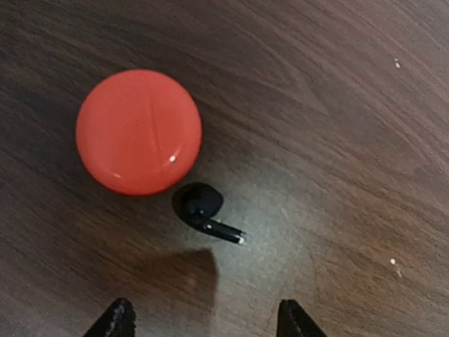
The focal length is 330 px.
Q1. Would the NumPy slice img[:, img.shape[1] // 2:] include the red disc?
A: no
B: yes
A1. A

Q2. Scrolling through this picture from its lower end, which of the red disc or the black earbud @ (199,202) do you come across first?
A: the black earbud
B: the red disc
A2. A

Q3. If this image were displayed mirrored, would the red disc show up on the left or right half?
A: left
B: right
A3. B

